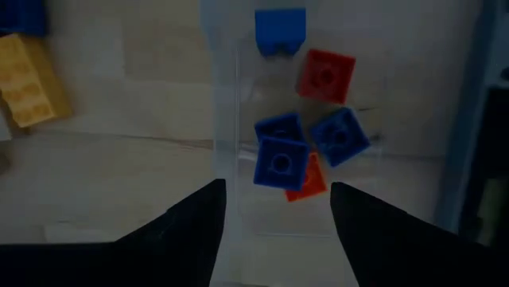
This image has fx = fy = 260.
Q: how far till the fingertips are even with the orange block at (315, 186)
I need it in mm. Just the number.
A: 75
Q: Is the yellow brick at (34, 96) sitting left or right of the fingertips?
A: left
Q: hmm, the orange block at (315, 186)... left of my hand or right?
A: right
